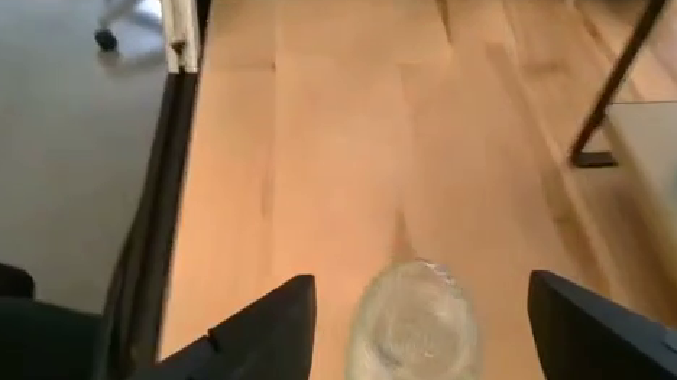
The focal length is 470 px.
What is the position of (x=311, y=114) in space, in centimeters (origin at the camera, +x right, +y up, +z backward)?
(-1.7, 5.0, -31.7)

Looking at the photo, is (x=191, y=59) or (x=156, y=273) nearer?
(x=156, y=273)

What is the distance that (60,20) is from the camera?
5.798 feet

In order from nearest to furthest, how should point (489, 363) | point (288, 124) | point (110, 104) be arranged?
point (489, 363) → point (288, 124) → point (110, 104)

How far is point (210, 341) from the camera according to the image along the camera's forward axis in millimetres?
72

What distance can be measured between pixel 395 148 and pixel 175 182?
13.4 centimetres

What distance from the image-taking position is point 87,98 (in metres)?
1.513

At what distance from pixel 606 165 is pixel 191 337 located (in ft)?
0.862

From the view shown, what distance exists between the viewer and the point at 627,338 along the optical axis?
2.62 inches

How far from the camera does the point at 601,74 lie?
0.343 metres

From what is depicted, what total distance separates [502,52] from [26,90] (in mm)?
1624

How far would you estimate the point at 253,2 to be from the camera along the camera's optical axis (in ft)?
1.315

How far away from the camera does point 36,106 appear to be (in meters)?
1.499

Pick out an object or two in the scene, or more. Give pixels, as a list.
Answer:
- clear vase [410, 346]

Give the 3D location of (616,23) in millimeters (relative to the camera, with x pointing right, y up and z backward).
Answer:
(237, 142, -384)

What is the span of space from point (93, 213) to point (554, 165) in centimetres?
122.0

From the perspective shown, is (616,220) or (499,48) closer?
(616,220)

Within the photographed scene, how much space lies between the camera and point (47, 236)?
120.5cm
